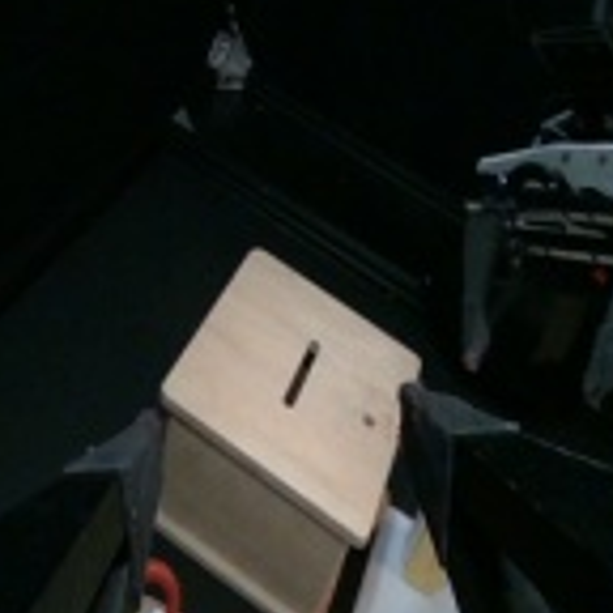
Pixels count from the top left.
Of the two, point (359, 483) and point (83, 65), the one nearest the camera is point (359, 483).
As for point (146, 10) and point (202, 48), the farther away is point (202, 48).
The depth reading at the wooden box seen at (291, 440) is 415 mm.
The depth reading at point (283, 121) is 824 mm.
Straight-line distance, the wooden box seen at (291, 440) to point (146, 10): 374 mm.
